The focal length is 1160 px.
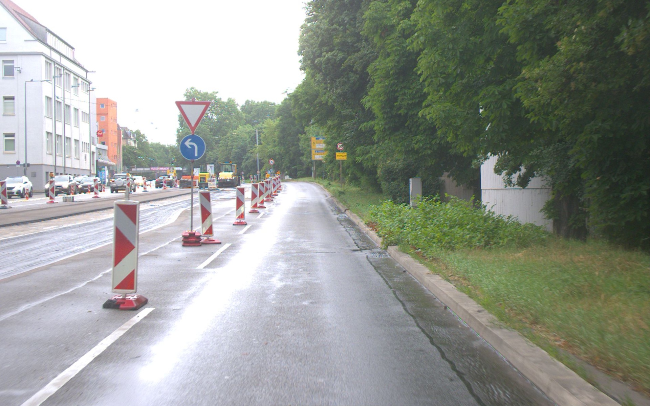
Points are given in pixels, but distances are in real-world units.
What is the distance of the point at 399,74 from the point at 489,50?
1577cm

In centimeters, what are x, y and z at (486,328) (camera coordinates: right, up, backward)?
(162, -127, -1145)

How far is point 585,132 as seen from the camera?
2129cm

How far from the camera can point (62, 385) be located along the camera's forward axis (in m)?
8.55

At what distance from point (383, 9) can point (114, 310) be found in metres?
28.9

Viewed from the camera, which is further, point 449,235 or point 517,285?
point 449,235

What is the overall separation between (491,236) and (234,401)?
46.2 ft

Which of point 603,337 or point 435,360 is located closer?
point 603,337

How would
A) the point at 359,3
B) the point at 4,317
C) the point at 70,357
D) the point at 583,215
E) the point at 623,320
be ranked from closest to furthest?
the point at 70,357 → the point at 623,320 → the point at 4,317 → the point at 583,215 → the point at 359,3

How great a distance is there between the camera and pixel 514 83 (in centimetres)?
2399

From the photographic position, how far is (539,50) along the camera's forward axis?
20.4m

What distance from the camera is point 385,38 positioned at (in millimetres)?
42716

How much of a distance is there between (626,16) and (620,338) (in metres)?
8.95

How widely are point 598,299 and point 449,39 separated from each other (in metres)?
14.2

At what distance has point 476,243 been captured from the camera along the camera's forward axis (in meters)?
21.2

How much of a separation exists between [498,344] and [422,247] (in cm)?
1162

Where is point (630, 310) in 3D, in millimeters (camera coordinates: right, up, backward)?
(2923, -1056, -11025)

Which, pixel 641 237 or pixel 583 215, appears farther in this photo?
pixel 583 215

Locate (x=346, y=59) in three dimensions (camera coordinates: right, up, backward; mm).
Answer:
(1013, 6004, -50188)

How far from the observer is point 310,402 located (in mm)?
7954

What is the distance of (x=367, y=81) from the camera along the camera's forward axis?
4994cm

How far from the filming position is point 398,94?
40.5 m

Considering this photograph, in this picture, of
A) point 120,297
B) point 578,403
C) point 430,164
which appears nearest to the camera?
point 578,403
